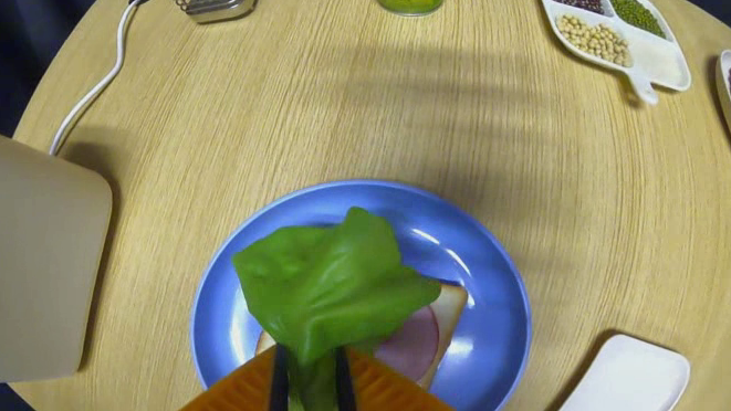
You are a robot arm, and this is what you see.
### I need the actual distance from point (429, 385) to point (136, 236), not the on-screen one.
About 0.263 m

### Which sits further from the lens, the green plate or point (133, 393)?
I'd need a view that shows the green plate, and this one doesn't.

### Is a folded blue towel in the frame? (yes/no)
No

